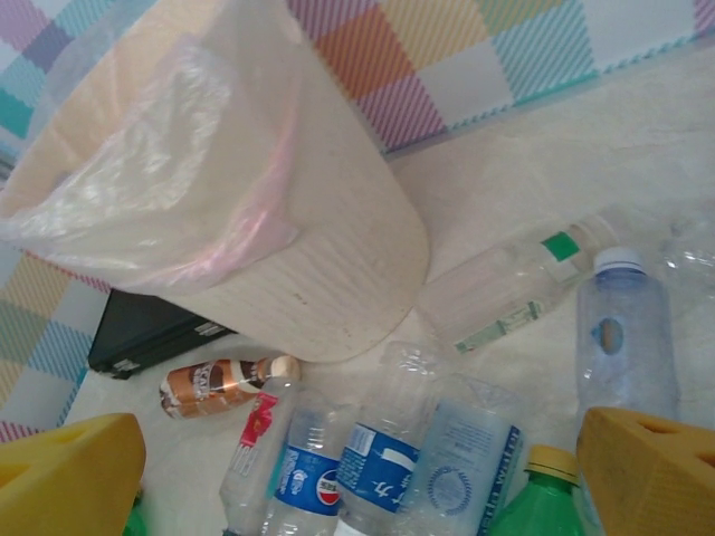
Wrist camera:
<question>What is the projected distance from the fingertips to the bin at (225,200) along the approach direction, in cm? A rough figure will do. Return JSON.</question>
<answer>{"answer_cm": 18}</answer>
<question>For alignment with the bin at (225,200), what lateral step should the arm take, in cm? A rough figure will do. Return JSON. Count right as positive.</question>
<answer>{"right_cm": -8}</answer>
